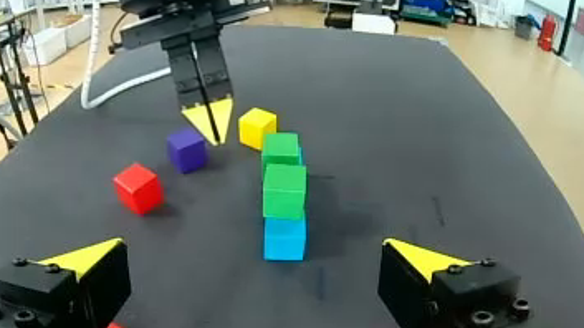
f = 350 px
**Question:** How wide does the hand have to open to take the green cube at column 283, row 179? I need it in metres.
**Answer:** 0.029 m

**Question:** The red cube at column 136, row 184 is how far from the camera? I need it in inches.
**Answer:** 11.2 in

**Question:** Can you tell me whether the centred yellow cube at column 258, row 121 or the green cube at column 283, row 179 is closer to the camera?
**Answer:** the green cube

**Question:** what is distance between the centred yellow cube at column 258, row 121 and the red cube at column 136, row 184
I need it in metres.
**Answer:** 0.148 m

